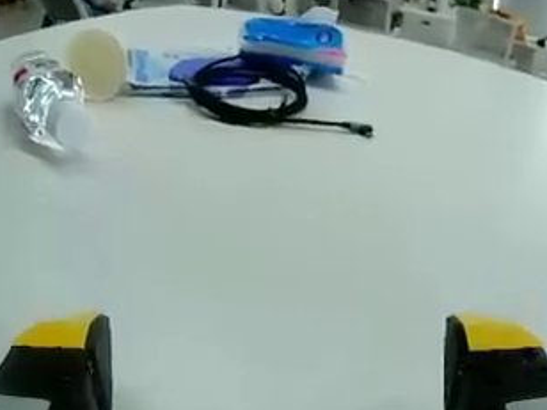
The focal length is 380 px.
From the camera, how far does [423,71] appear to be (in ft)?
2.087

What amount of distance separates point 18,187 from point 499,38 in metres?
3.332

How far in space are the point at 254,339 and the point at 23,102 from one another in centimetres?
25.6

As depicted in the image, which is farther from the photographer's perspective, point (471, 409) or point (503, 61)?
point (503, 61)

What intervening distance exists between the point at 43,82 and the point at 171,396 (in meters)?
0.245

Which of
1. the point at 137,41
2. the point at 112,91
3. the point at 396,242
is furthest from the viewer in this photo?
the point at 137,41

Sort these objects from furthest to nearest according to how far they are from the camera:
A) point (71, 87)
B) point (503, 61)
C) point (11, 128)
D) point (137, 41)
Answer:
point (503, 61), point (137, 41), point (11, 128), point (71, 87)

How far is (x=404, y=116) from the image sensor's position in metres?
0.411

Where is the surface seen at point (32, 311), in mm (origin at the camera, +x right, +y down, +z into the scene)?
(-109, 53, 143)

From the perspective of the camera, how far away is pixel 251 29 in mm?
444

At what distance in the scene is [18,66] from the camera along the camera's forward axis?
268 mm

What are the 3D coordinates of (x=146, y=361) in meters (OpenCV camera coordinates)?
(-0.050, 0.065, 0.137)

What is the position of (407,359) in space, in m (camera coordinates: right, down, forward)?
(0.059, 0.070, 0.151)

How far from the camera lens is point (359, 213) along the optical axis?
0.241 m

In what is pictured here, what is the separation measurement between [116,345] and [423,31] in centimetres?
338.0

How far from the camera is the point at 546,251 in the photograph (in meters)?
0.221

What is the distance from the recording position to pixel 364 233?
22.4 cm

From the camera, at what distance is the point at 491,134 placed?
1.320ft

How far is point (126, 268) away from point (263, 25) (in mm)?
384

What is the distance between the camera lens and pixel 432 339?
0.161 meters

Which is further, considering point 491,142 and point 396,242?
point 491,142

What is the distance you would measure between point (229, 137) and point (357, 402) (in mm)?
235

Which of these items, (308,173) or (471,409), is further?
(308,173)
